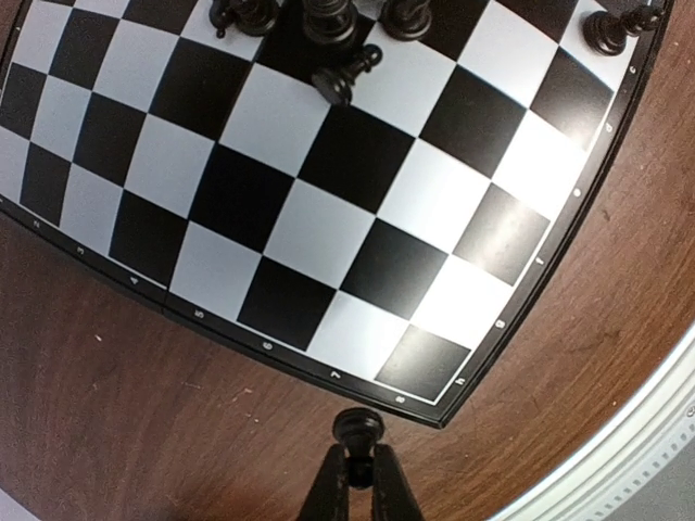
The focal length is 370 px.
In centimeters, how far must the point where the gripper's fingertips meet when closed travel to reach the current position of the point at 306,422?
9.7

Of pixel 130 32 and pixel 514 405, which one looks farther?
pixel 514 405

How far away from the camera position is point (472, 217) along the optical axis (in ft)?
0.427

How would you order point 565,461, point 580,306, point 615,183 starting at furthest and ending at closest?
1. point 565,461
2. point 580,306
3. point 615,183

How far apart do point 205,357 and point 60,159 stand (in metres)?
0.118

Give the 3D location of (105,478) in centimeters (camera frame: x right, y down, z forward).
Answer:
(-19.6, 16.1, 20.7)

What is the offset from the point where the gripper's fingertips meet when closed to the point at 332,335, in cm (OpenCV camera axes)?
(-1.1, -2.7, 5.3)

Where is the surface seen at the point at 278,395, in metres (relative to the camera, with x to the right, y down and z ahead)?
(-0.040, 0.063, 0.175)

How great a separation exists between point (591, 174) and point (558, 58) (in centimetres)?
4.8

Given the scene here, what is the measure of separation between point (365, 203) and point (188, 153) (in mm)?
68

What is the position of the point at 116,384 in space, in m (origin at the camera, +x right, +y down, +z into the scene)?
(-0.140, 0.066, 0.175)

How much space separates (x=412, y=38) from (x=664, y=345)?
0.227 metres

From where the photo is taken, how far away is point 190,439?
18.7cm

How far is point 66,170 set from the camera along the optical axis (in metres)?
0.120

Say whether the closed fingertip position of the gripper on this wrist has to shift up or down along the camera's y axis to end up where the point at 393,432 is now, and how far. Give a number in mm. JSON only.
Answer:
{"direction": "down", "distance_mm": 34}

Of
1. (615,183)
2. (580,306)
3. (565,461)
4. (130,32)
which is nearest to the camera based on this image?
(130,32)

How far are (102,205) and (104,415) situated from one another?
0.472 feet

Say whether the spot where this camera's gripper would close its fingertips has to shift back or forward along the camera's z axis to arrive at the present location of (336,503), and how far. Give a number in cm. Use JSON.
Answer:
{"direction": "back", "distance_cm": 2.9}

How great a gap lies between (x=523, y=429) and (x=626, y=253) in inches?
4.53

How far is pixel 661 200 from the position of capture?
0.144 meters

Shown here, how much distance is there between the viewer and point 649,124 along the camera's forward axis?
131 mm

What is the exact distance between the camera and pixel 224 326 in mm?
144

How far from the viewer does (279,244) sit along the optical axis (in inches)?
5.23

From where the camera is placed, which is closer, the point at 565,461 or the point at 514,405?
the point at 514,405

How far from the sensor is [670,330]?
0.170 meters

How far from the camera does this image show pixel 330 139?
0.121 metres

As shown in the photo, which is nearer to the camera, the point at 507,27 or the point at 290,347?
the point at 507,27
